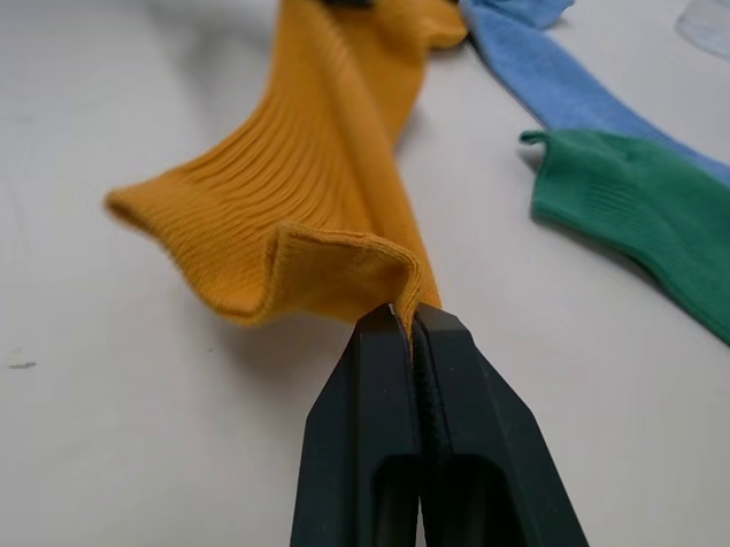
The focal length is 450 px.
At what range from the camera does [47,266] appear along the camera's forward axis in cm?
13.2

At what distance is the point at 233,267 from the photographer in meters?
0.11

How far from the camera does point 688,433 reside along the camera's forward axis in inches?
5.99

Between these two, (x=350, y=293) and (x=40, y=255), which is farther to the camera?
(x=40, y=255)

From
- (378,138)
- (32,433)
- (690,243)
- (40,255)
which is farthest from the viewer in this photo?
(690,243)

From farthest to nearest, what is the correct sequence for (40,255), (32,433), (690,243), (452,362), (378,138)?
(690,243), (378,138), (40,255), (32,433), (452,362)

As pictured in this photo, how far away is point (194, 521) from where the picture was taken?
10.3 cm

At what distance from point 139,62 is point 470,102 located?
16.5cm

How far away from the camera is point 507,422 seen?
6.4 cm

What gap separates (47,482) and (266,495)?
4.9cm

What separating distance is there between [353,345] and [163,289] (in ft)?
0.28

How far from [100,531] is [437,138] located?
195 mm

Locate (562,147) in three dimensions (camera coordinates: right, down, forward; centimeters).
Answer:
(9.3, -5.9, 20.8)

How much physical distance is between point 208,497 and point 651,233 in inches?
7.87

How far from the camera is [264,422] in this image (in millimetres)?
120

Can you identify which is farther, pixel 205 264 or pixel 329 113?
pixel 329 113

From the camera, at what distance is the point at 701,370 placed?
170mm

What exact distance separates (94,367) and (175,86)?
5.16 inches

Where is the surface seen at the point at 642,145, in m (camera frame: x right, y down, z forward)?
(0.142, -0.066, 0.227)

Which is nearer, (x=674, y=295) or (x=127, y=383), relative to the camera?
(x=127, y=383)

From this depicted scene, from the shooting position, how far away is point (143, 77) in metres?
0.19

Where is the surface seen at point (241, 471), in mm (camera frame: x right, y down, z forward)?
(-31, 49, 112)

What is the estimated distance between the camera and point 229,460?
0.370 feet
